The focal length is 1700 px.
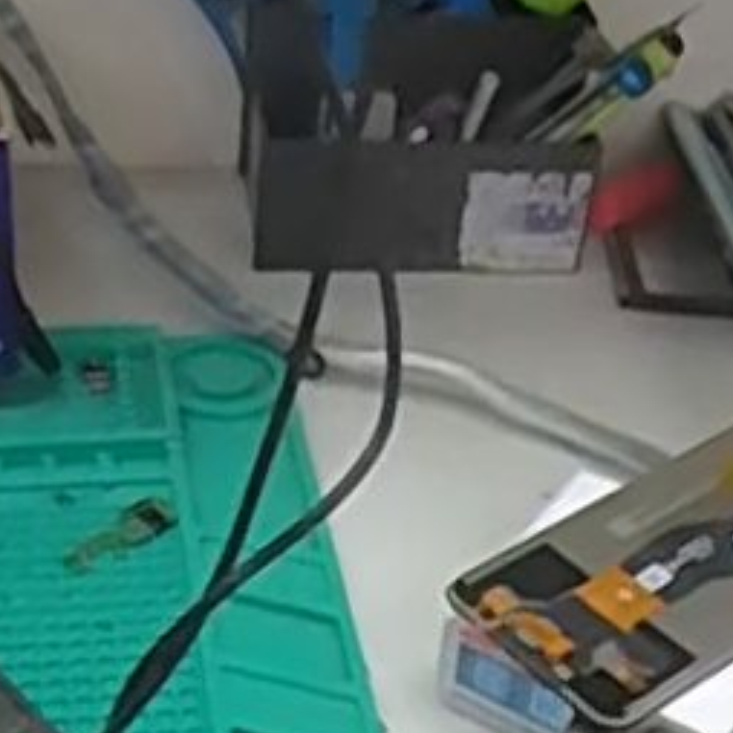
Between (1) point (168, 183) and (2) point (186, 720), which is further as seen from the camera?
(1) point (168, 183)

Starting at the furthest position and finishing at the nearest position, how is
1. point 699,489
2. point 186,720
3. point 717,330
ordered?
point 717,330 → point 699,489 → point 186,720

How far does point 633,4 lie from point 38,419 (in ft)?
1.024

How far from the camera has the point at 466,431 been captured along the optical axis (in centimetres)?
64.3

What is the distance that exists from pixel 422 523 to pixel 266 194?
151 mm

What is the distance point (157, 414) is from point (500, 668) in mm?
167

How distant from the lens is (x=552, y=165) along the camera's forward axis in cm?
70.3

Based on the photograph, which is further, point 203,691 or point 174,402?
point 174,402

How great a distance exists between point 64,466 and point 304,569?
9.8cm

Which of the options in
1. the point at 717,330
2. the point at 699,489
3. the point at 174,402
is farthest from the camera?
the point at 717,330

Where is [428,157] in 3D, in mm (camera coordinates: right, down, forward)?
(25, -84, 688)

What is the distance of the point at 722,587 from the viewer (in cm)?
52.1

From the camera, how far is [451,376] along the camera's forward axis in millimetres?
640

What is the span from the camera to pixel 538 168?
0.701 m

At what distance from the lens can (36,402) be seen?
62.3cm

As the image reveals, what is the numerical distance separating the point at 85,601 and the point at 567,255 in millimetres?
281

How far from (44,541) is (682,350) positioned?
0.965 ft

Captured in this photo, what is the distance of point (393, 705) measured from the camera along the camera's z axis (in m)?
0.524

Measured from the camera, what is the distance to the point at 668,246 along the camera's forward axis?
724 mm

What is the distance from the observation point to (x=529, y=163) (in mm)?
699

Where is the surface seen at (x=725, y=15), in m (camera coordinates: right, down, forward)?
(0.157, -0.153, 0.751)

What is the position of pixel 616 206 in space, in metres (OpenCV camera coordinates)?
(0.107, -0.069, 0.736)

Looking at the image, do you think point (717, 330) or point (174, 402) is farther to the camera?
point (717, 330)
